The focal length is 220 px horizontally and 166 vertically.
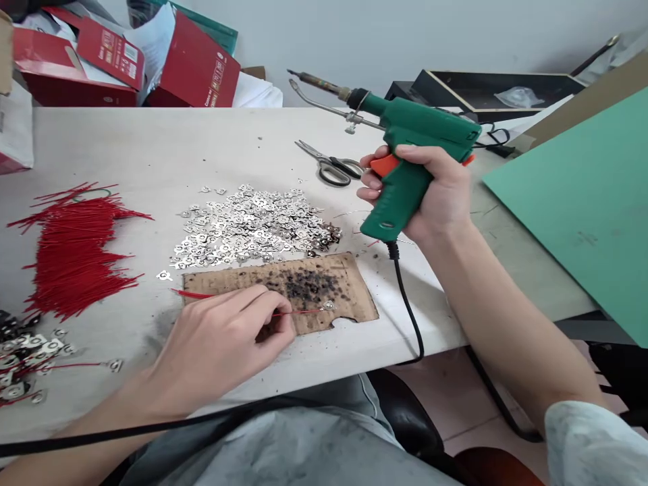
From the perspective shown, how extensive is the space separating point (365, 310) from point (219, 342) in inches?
6.43

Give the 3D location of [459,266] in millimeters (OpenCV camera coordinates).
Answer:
(133, 32, 235)

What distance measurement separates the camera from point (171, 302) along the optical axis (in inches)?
8.31

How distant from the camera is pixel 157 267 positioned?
225 mm

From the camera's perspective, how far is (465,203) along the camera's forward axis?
209 millimetres

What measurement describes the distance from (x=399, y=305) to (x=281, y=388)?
173 mm

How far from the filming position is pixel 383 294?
27.8 cm

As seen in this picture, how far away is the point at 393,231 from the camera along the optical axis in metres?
0.235

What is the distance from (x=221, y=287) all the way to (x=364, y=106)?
27.5 cm

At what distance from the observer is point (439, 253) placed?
242 millimetres

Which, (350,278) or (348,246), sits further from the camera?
(348,246)

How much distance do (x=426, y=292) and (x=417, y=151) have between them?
0.723 feet

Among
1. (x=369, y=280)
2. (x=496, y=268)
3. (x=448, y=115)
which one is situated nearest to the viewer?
(x=448, y=115)

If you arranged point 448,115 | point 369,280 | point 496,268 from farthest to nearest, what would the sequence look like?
point 369,280 > point 496,268 > point 448,115

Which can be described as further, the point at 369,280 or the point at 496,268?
the point at 369,280

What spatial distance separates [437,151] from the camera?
194 mm

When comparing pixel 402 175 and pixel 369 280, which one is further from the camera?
pixel 369 280

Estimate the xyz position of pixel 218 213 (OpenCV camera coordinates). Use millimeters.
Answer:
(-142, -53, 275)

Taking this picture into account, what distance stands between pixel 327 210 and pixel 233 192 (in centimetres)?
14.0

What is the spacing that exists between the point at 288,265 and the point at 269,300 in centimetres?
8.5

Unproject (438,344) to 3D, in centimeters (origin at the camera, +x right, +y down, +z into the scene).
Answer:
(13.0, 15.6, 26.8)

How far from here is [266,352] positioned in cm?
17.3

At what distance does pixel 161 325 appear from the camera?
0.197m
